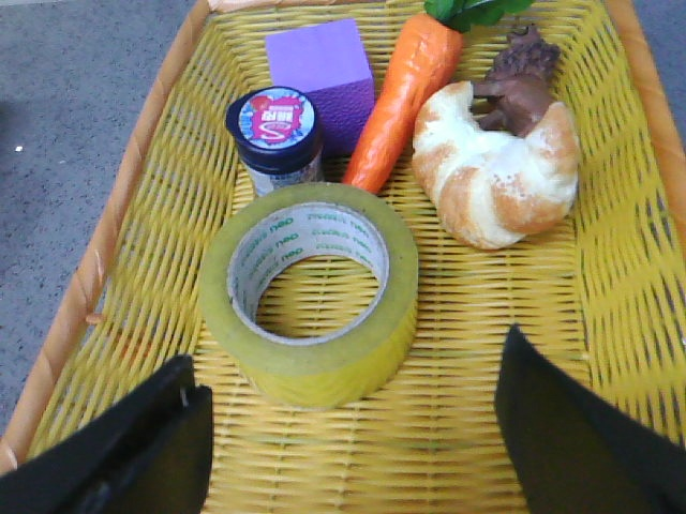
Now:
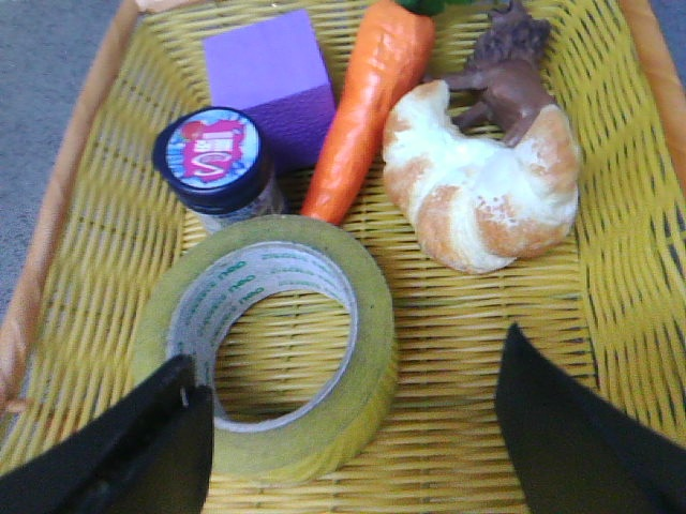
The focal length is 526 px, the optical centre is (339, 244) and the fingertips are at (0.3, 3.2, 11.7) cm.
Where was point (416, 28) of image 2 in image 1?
[447, 39]
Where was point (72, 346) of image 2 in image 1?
[138, 280]
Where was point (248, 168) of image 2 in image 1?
[305, 136]
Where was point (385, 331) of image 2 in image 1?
[411, 278]
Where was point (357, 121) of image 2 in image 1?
[393, 112]
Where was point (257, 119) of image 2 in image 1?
[311, 101]
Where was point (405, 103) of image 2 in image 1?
[436, 98]
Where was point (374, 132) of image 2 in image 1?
[407, 123]
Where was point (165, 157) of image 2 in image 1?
[237, 122]
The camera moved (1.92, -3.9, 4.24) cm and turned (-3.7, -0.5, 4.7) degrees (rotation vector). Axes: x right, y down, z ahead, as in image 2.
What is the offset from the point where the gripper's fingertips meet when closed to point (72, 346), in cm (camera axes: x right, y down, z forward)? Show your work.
Match in image 1: (138, 280)
Lens distortion: small
Without the rotation = (138, 280) rotated by (3.7, 0.5, -4.7) degrees = (146, 262)
Shift in y = 262 - 346 = -84 px
Pixels from centre = 262 - 244 = 18 px
Depth = (focal length · move down - pixels from centre · move ahead) / shift = (526 · (-3.9) - 18 · 4.24) / (-84) = (-2051.4 - 76.32) / (-84) = -2127.72 / (-84) = 25.3 cm
Right of the camera = (x - centre x) · depth / focal length = (72 - 339) · 25.3 / 526 = -12.8 cm
Down from the camera = (y - centre y) · depth / focal length = (346 - 244) · 25.3 / 526 = 4.9 cm
From the fingertips = (right, down, depth) - fingertips = (-12.8, 4.9, 25.3) - (0.3, 3.2, 11.7) = (-13.1, 1.7, 13.6) cm
Is that point where the fingertips would close? no
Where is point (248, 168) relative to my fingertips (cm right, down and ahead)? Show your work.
Match in image 1: (305, 136)
Lens distortion: small
Without the rotation = (305, 136) rotated by (3.7, 0.5, -4.7) degrees = (299, 103)
Shift in y = 103 - 168 = -65 px
Pixels from centre = 103 - 244 = -141 px
Depth = (focal length · move down - pixels from centre · move ahead) / shift = (526 · (-3.9) - (-141) · 4.24) / (-65) = (-2051.4 - (-597.84)) / (-65) = -1453.56 / (-65) = 22.4 cm
Right of the camera = (x - centre x) · depth / focal length = (248 - 339) · 22.4 / 526 = -3.9 cm
Down from the camera = (y - centre y) · depth / focal length = (168 - 244) · 22.4 / 526 = -3.2 cm
From the fingertips = (right, down, depth) - fingertips = (-3.9, -3.2, 22.4) - (0.3, 3.2, 11.7) = (-4.2, -6.4, 10.7) cm
Is that point where the fingertips would close? no
